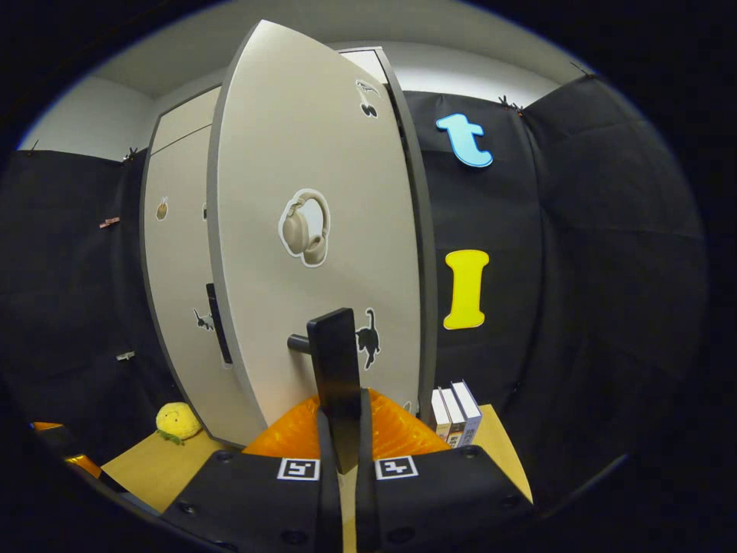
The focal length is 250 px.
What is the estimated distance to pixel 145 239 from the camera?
0.335 meters

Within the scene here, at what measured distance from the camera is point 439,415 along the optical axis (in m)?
0.412

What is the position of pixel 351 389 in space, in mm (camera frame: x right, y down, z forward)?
(-7, 65, 114)

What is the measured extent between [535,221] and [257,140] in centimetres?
91.2

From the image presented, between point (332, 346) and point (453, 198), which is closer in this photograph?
point (332, 346)

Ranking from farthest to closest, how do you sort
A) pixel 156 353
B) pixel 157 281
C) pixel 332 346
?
pixel 156 353, pixel 157 281, pixel 332 346

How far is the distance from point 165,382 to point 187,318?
0.801m

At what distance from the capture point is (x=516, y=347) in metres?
0.785

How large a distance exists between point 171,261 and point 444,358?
87.3 centimetres

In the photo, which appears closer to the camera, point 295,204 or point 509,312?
point 295,204

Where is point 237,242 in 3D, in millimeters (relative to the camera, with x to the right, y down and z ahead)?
(-63, -19, 106)

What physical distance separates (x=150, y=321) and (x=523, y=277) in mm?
1426

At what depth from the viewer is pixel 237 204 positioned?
0.105 meters

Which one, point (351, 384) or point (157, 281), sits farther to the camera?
point (157, 281)

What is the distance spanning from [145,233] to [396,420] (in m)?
0.548

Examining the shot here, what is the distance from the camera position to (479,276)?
76.8 cm

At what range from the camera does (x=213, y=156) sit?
0.094 m

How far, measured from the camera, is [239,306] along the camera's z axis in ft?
0.354

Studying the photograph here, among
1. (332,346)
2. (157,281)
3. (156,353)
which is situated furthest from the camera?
(156,353)

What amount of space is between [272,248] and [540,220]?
0.927 meters

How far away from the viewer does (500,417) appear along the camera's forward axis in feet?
2.768

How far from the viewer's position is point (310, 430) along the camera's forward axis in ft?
0.285

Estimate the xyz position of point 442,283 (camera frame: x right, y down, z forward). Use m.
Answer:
(0.244, 0.023, 0.780)
